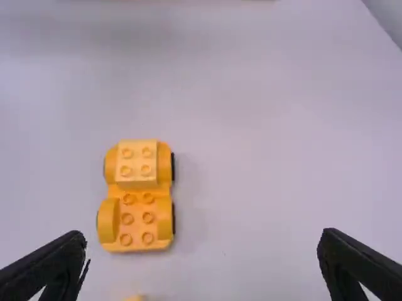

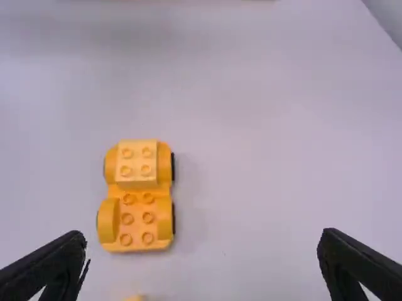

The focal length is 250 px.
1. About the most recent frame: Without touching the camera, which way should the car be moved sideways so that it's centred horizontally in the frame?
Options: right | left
right
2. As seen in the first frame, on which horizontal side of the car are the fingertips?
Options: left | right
right
